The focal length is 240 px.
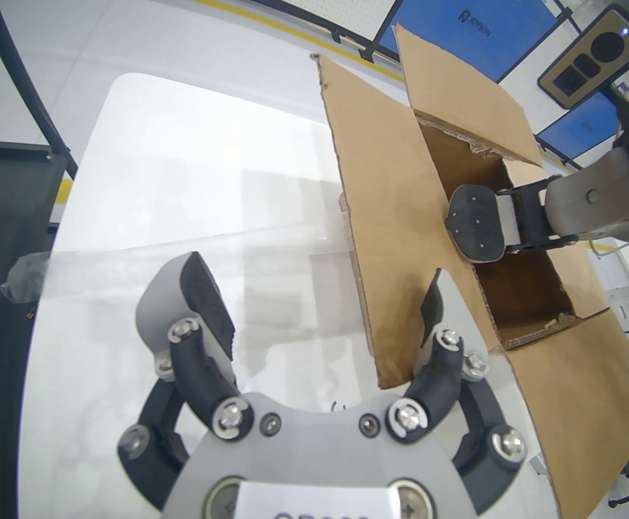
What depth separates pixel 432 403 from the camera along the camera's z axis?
2.51 inches

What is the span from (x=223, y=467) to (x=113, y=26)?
191.1cm

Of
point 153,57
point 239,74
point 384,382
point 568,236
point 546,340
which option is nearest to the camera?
point 384,382

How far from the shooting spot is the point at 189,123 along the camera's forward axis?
0.31 m

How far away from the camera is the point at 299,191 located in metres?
0.34

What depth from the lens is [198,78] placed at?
1162mm

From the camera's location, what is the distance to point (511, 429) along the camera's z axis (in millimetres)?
63

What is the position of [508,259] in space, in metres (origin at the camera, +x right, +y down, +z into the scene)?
(0.259, 0.001, 0.315)

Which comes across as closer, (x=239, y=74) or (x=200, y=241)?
(x=200, y=241)

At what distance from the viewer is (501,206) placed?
0.17 metres

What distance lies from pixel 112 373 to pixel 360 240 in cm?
23.5

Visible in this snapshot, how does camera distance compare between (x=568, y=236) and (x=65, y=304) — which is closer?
(x=568, y=236)

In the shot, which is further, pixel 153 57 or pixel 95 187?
pixel 153 57

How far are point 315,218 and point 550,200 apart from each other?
0.25 metres

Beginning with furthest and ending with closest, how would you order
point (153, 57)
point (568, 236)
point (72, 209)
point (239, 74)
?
point (239, 74) > point (153, 57) > point (72, 209) > point (568, 236)

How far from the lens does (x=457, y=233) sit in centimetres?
17.4

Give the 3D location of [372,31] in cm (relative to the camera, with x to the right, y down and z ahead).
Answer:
(42.1, -188.3, 183.2)

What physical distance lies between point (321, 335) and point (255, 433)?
0.23 meters

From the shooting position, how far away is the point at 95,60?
94.9 cm

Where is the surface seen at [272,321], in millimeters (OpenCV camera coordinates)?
(-54, 70, 262)

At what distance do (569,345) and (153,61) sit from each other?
1.74 m

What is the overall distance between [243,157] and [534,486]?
1.94 metres

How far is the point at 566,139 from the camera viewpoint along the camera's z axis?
115.97 inches
